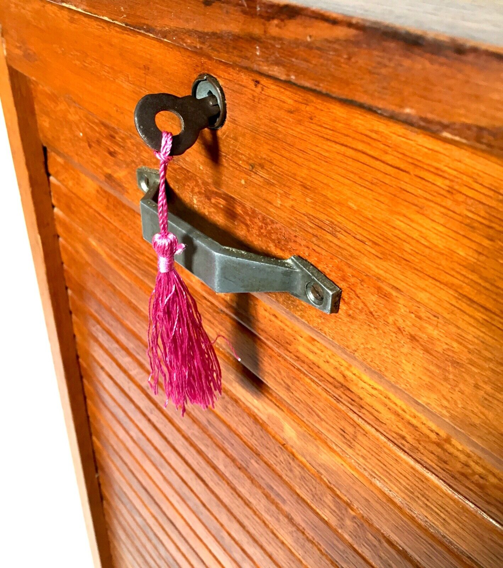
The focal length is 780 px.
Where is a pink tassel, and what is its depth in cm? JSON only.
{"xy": [176, 320], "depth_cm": 31.1}
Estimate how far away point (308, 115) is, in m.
0.251
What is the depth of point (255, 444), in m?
0.363
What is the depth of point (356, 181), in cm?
24.8
